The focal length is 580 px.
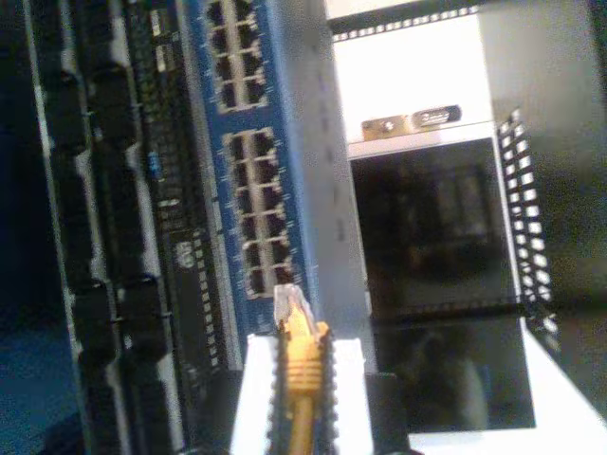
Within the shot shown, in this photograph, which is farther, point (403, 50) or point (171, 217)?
point (403, 50)

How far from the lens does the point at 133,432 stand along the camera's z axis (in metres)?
0.292

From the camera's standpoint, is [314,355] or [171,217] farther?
[171,217]

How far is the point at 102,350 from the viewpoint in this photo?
0.297 m

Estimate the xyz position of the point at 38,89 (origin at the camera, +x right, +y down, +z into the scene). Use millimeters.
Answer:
(-141, -70, 301)

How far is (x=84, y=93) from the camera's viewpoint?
0.296 metres

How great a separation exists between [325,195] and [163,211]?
110 mm

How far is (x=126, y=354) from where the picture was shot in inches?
11.65

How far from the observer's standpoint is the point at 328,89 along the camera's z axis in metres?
0.443

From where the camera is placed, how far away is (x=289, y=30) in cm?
32.6

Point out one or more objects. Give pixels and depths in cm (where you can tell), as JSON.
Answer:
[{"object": "blue switch", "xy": [248, 181], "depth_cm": 30.0}, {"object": "cable", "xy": [301, 356]}]

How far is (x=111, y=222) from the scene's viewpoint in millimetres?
295

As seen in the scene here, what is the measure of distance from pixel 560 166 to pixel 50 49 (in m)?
0.334

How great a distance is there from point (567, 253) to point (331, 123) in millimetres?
195

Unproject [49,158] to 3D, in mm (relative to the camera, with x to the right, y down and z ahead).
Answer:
(-134, -35, 300)

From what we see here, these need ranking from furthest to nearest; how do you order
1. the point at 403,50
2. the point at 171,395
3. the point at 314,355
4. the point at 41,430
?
the point at 403,50, the point at 41,430, the point at 171,395, the point at 314,355

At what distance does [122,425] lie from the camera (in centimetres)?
29.3

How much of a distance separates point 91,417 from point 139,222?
0.102 metres
